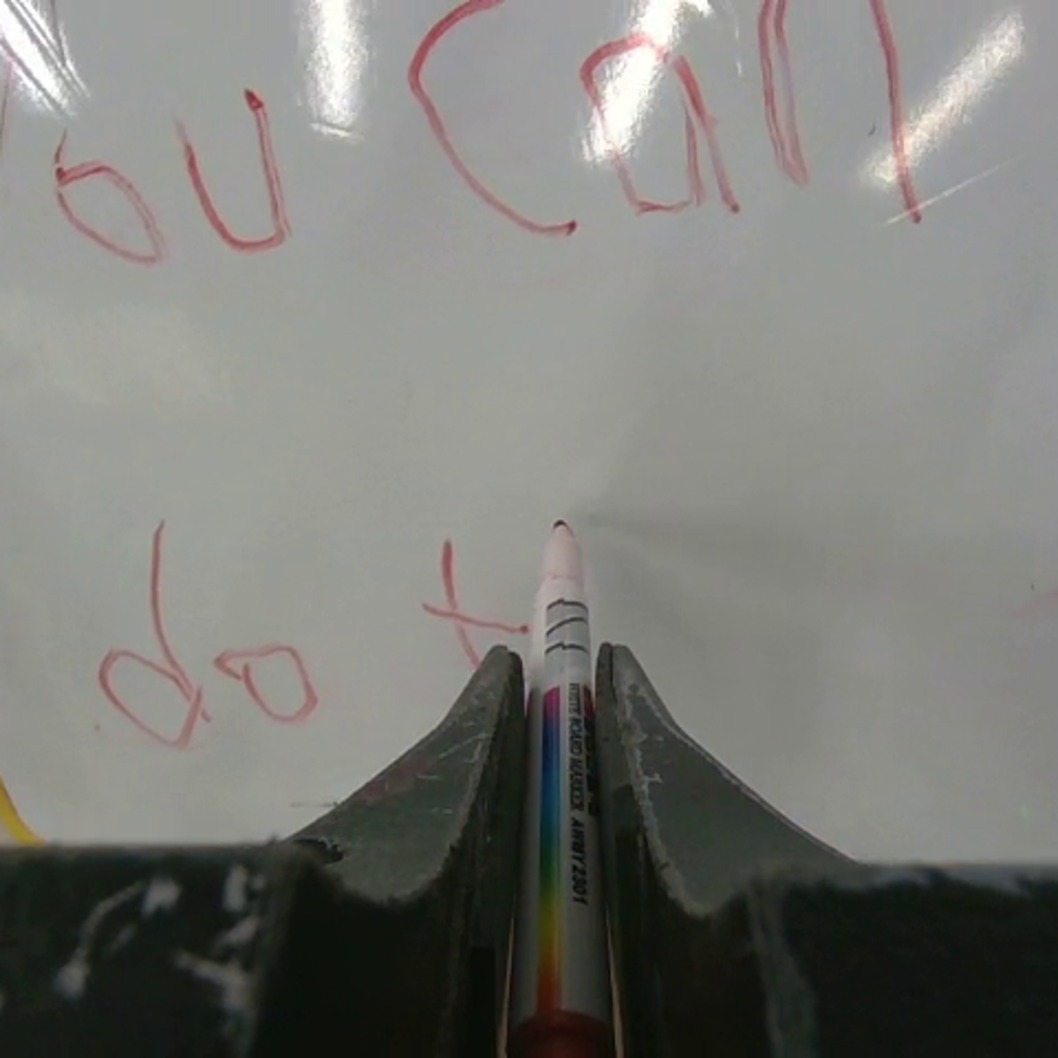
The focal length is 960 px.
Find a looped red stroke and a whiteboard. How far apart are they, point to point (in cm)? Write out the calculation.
Looped red stroke: at (239, 660), depth ≈ 24.7 cm
Whiteboard: at (316, 287), depth ≈ 19.9 cm
Gap across the image ≈ 9.1 cm
Depth gap = 24.7 − 19.9 = 4.8 cm
Total distance = √(gap across the image² + depth gap²) = √(9.1² + 4.8²) = 10.3 cm
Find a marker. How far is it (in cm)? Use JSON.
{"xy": [563, 990], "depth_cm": 8.5}
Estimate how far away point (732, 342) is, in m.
0.190
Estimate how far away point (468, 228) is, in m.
0.189
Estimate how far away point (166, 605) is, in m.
0.242
